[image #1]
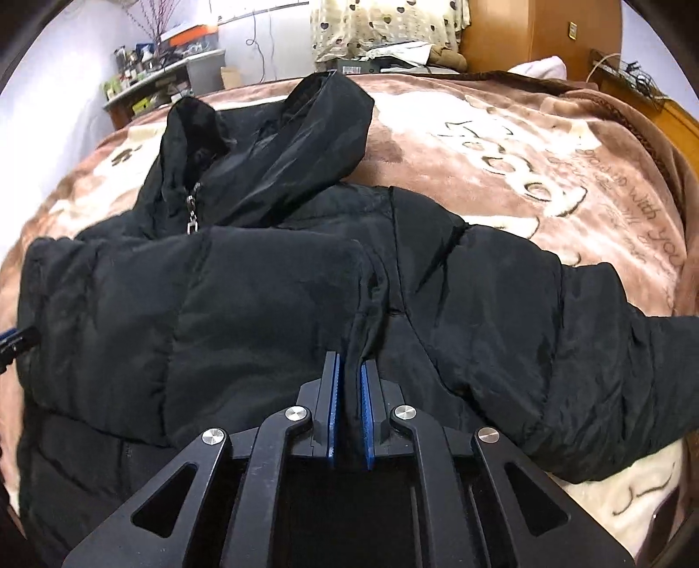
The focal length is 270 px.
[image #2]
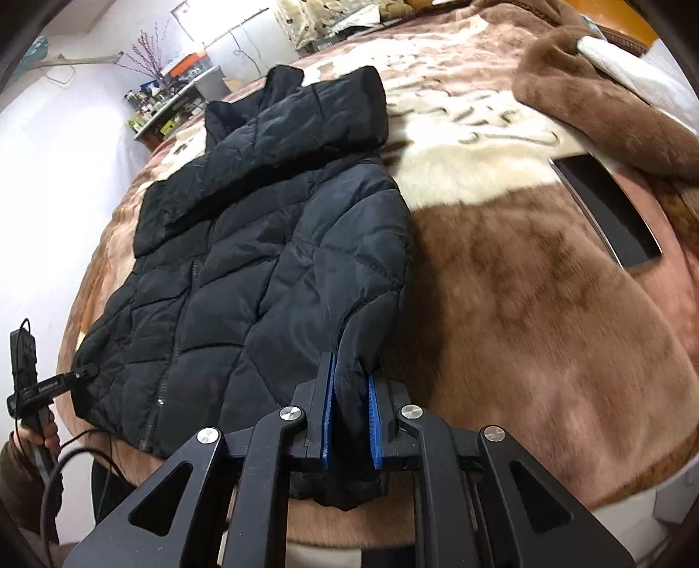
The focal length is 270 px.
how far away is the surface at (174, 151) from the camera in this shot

The distance from the camera to the surface at (174, 151) is 0.839 meters.

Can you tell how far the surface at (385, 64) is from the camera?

Relative to the camera, the surface at (385, 64) sits at a depth of 0.502 meters.

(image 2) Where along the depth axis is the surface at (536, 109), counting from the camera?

The distance between the lens and the surface at (536, 109) is 0.245 meters.

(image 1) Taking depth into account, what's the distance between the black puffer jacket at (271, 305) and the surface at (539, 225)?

The 3D distance between the black puffer jacket at (271, 305) and the surface at (539, 225) comes to 0.291 meters.

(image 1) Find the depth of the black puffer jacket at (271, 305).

The black puffer jacket at (271, 305) appears at a camera distance of 0.127 meters.

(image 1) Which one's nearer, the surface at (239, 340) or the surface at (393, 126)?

The surface at (239, 340) and the surface at (393, 126) differ in depth, and the closer of them is the surface at (239, 340).

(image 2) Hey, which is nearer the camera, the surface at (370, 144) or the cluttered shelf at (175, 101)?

Between the surface at (370, 144) and the cluttered shelf at (175, 101), the lens is nearest to the surface at (370, 144).

